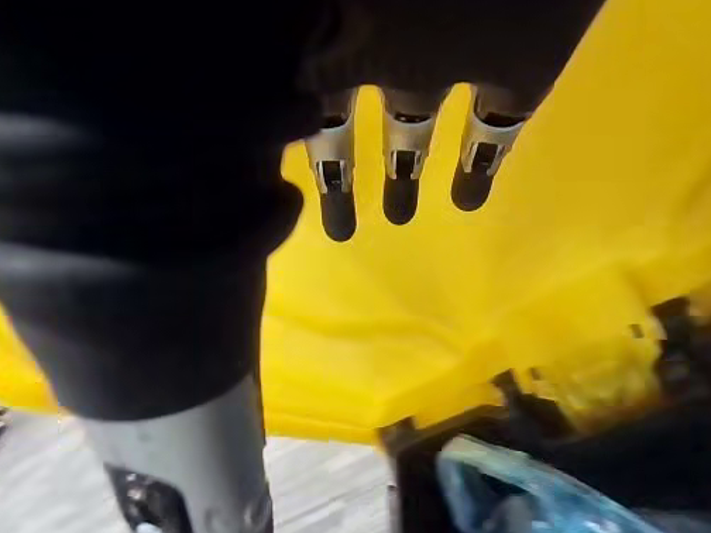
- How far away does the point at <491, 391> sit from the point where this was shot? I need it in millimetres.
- It's 250 millimetres away.
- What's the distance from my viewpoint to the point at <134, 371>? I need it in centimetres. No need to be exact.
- Looks like 6 centimetres.
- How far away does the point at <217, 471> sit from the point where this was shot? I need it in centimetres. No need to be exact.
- It's 7 centimetres away.
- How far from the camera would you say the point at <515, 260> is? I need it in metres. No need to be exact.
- 0.24 metres, roughly.
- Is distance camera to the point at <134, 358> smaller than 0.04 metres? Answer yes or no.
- no
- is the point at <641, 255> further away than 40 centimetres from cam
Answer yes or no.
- no
